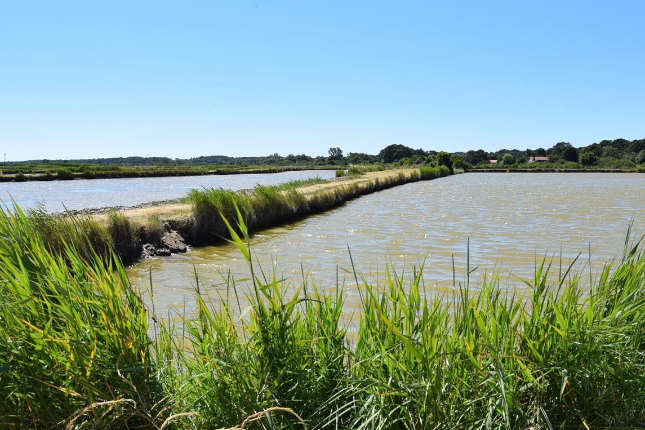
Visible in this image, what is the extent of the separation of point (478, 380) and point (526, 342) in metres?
0.32

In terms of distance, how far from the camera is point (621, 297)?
9.74 feet

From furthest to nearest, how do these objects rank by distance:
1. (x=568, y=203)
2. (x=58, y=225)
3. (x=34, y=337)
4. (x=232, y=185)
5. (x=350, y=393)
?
(x=232, y=185)
(x=568, y=203)
(x=58, y=225)
(x=350, y=393)
(x=34, y=337)

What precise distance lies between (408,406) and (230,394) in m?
0.75

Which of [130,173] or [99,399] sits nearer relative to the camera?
[99,399]

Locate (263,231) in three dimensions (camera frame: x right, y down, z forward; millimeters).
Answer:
(-1892, 515, 16777)

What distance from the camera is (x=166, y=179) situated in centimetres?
5813

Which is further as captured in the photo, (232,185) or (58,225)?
(232,185)

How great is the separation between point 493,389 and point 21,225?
237 centimetres

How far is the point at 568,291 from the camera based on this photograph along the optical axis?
111 inches

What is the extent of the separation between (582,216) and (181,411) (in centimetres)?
2114

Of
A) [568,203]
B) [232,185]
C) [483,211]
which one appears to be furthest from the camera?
[232,185]

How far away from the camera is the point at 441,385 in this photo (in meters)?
2.27

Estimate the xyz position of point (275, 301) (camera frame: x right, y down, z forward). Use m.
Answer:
(-0.24, 0.43, 2.66)

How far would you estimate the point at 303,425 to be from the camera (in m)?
2.28

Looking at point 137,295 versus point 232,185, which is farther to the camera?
point 232,185

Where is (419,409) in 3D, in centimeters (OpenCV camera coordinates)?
(39, 79, 222)

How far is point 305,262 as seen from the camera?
1093 centimetres

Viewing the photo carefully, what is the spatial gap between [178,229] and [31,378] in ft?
40.5

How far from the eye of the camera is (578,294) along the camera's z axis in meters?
2.81

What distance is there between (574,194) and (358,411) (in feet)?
116

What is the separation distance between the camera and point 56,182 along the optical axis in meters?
49.1

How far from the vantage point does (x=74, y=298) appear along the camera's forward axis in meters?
2.22
